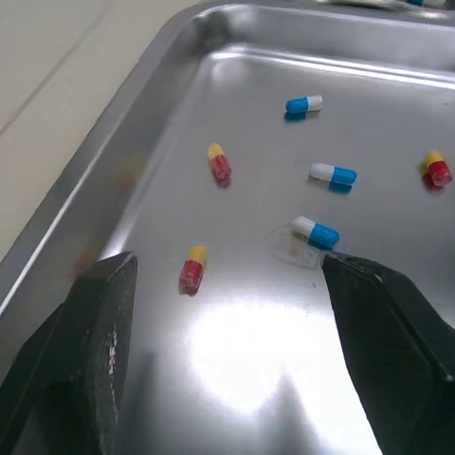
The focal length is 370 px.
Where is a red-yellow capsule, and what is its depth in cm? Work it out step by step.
Pixel: (192, 270)
Opposite edges: (185, 293), (201, 246)
Size in the image = √((201 - 185)² + (293 - 246)²) = 50 px
Physical size ≈ 2.1 cm
Depth = focal length × physical size / size in the image = 370 × 2.1 / 50 = 15.5 cm
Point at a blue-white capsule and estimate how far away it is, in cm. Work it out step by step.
Pixel: (327, 172)
Opposite edges: (310, 169), (355, 178)
Size in the image = √((355 - 310)² + (178 - 169)²) = 46 px
Physical size ≈ 2.1 cm
Depth = focal length × physical size / size in the image = 370 × 2.1 / 46 = 16.9 cm
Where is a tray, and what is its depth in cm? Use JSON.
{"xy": [237, 367], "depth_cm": 13.3}
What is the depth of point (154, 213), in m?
0.178
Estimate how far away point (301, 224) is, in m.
0.160
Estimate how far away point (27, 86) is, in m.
0.246
